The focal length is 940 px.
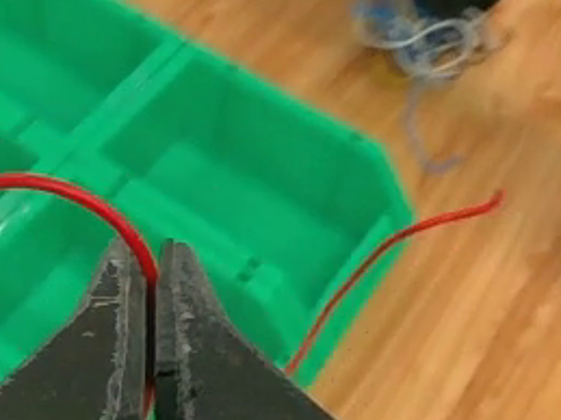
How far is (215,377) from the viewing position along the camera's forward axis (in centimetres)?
9.1

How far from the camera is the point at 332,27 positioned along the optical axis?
28.73 inches

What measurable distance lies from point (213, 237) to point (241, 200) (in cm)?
11.2

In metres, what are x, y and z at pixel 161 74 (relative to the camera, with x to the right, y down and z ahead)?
(-0.075, -0.084, 0.575)

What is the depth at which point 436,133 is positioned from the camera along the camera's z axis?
0.69 metres

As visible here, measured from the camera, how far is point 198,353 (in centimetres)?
9.8

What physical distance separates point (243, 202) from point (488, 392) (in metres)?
0.19

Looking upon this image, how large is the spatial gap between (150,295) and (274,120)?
47.2 cm

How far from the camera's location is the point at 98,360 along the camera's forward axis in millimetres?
94

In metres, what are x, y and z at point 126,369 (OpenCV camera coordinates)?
(-0.016, 0.016, 0.095)

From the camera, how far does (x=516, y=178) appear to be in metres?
0.67

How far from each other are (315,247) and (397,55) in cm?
16.2

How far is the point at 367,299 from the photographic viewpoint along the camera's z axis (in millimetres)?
569

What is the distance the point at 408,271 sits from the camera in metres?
0.62

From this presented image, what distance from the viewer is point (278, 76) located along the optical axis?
0.69 m

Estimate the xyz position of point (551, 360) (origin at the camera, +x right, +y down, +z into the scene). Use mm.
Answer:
(161, 90, 599)
